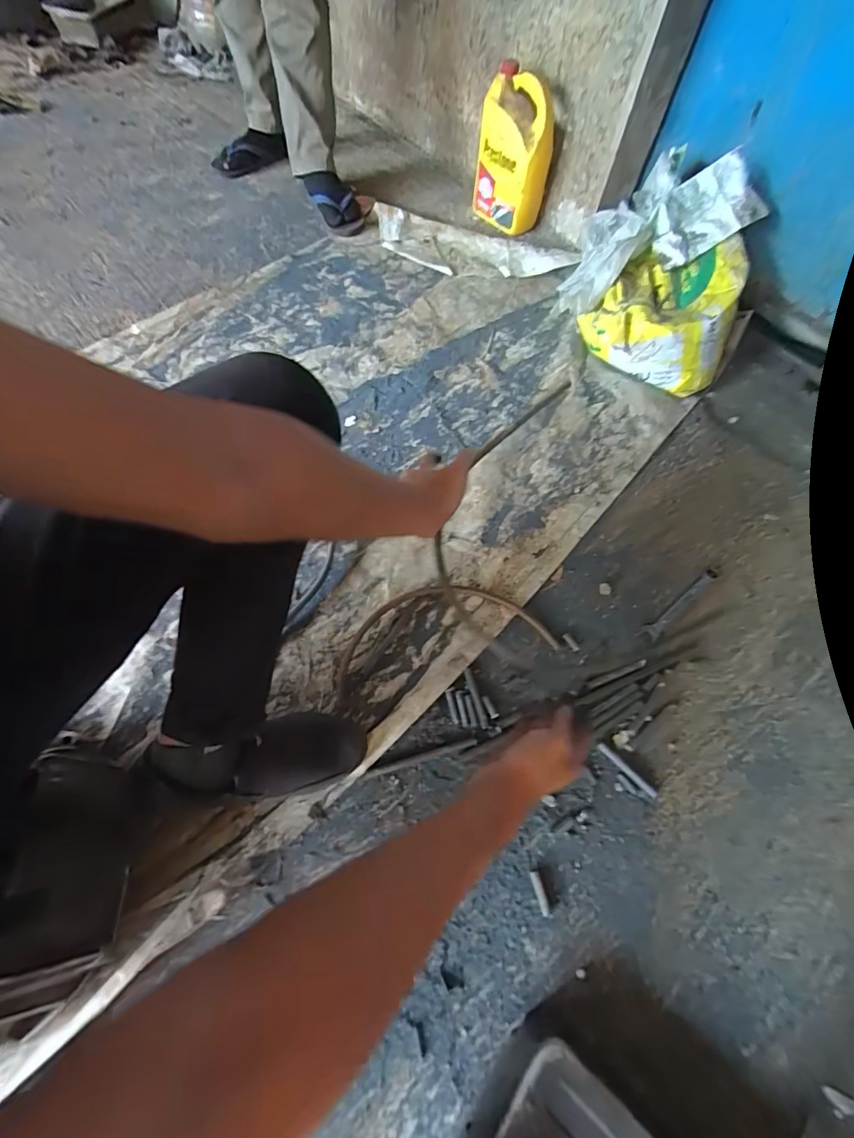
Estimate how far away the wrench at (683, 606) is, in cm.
76.7
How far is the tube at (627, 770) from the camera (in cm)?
64.5
